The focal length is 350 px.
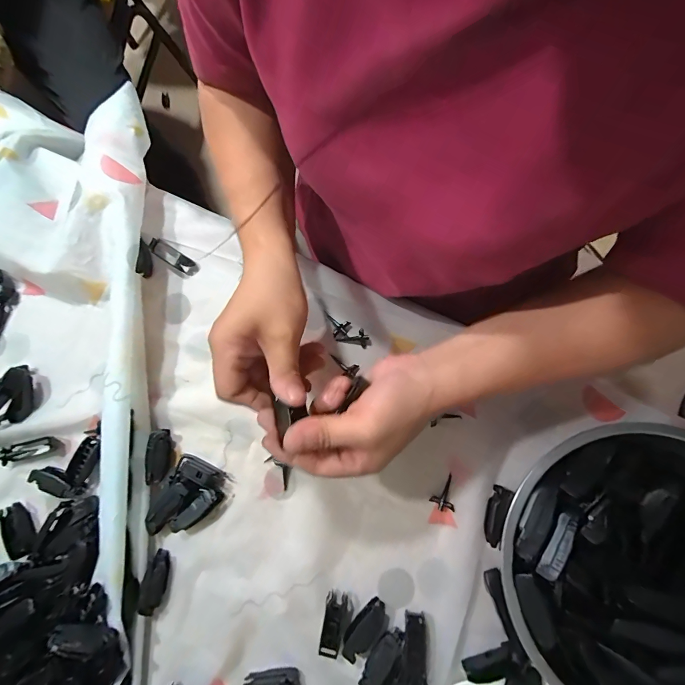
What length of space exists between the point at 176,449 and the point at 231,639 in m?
0.171

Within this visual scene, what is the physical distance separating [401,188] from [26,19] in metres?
0.712

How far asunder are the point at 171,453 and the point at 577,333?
1.174 feet

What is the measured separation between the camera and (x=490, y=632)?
29.4 cm

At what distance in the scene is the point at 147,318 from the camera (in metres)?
0.363

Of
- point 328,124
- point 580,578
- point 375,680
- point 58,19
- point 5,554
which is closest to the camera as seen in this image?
point 328,124

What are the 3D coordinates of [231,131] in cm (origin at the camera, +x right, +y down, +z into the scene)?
(-9.1, -17.3, 28.8)

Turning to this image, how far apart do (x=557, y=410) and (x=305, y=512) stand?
0.246 m

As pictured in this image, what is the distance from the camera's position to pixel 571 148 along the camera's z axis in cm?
16.2

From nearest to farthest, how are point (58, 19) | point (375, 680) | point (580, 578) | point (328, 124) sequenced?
point (328, 124), point (580, 578), point (375, 680), point (58, 19)

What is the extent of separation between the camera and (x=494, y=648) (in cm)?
29.0

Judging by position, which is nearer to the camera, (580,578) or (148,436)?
(580,578)

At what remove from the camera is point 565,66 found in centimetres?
14.4

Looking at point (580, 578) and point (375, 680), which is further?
point (375, 680)

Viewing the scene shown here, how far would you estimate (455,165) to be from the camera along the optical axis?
0.610 ft

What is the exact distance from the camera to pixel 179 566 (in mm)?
321

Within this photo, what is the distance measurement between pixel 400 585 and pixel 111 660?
247 mm

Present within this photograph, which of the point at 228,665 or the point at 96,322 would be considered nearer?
the point at 228,665

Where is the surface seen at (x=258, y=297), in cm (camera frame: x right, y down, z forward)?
(-5.6, -3.0, 23.3)

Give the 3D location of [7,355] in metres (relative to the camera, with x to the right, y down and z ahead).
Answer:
(-0.351, 0.013, 0.367)

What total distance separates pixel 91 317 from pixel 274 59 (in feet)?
1.011

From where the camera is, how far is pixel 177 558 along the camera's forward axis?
12.72 inches

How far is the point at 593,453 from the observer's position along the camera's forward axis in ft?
0.864
